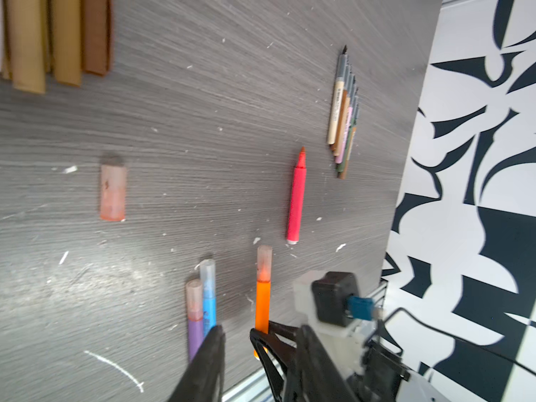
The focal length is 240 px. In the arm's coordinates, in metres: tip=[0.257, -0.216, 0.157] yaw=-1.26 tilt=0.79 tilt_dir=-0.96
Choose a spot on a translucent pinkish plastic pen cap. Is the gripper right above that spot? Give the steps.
Translucent pinkish plastic pen cap: at (194, 285)
Going straight down, the gripper lands at: (134, 238)
Error right in the picture ~ 0.046 m
Error up in the picture ~ -0.057 m
Picture right, in the arm's axes = (cos(yaw), sin(yaw)) = (cos(-1.26), sin(-1.26)) = (0.306, -0.952)
Picture up, in the arm's axes = (-sin(yaw), cos(yaw)) = (0.952, 0.306)
Move = error right * picture right + error up * picture up = 0.046 * (0.306, -0.952) + (-0.057) * (0.952, 0.306) = (-0.040, -0.061) m
New position = tip + move = (0.257, -0.216) + (-0.040, -0.061) = (0.217, -0.277) m
Length of the move = sqrt((-0.040)**2 + (-0.061)**2) = 0.073 m
Lined up (within 0.02 m)? 0.073 >= 0.02, so no
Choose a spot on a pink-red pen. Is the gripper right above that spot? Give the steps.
Pink-red pen: at (299, 171)
Going straight down, the gripper lands at: (134, 238)
Error right in the picture ~ 0.197 m
Error up in the picture ~ 0.034 m
Picture right, in the arm's axes = (cos(yaw), sin(yaw)) = (cos(-1.26), sin(-1.26)) = (0.306, -0.952)
Picture up, in the arm's axes = (-sin(yaw), cos(yaw)) = (0.952, 0.306)
Move = error right * picture right + error up * picture up = 0.197 * (0.306, -0.952) + 0.034 * (0.952, 0.306) = (0.093, -0.177) m
New position = tip + move = (0.257, -0.216) + (0.093, -0.177) = (0.350, -0.393) m
Length of the move = sqrt(0.093**2 + (-0.177)**2) = 0.200 m
Lined up (within 0.02 m)? 0.200 >= 0.02, so no
